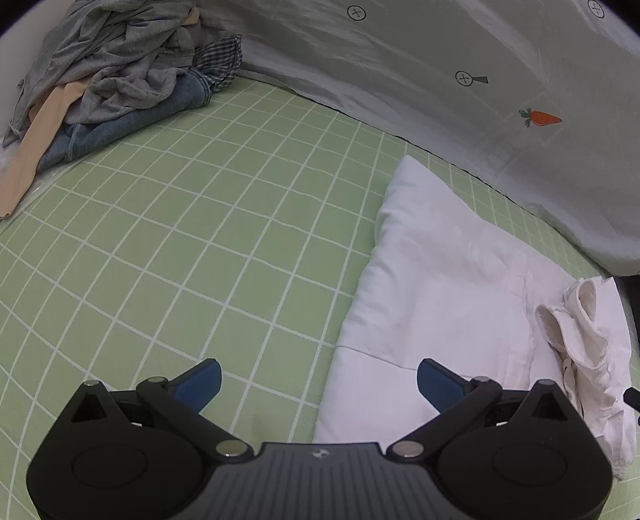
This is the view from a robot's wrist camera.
In this photo, does pixel (496, 261) lie less than 5 inches from the point the shot was taken from? Answer yes or no.
no

Using depth, how far is the green checked sheet at (180, 224) from pixel (111, 350)? Give it in inches.
5 inches

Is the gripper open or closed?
Open

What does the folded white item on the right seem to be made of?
Soft white fabric

Of the two, pixel (211, 316) and the green checked sheet at (180, 224), which is closest to the camera?
pixel (211, 316)

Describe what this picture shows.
A black gripper with blue-padded fingers is above a green surface with a white grid pattern, with folded white fabric on the right, a pile of clothes at the upper left, and a pale sheet with a carrot print along the back.

